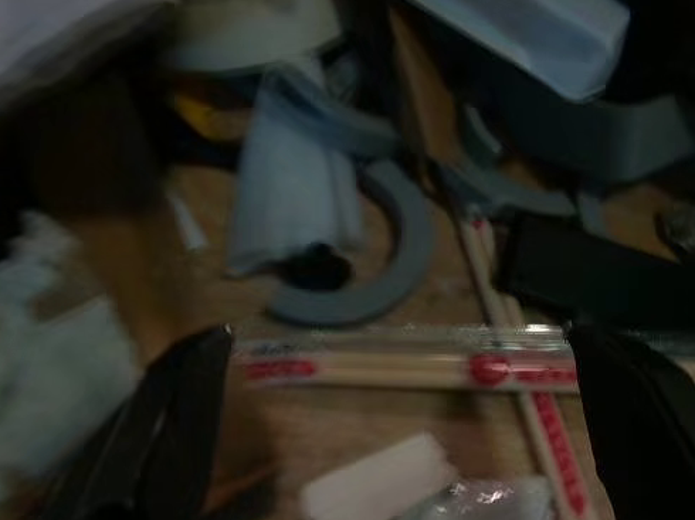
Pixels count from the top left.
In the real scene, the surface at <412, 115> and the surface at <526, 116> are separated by 0.039 m, point to point.
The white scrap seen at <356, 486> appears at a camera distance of 0.134 m.
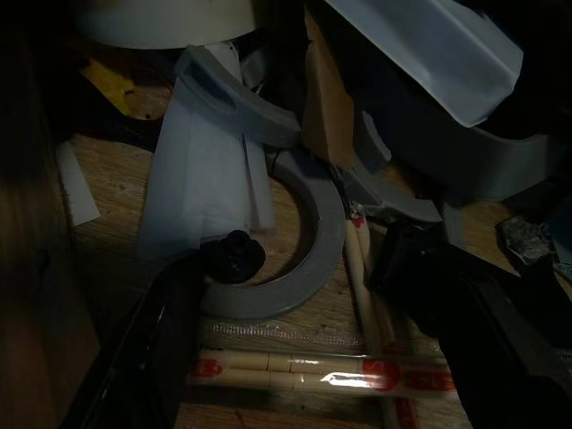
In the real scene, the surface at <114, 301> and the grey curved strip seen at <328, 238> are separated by 0.064 m, point to point.
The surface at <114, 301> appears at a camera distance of 0.101 m.
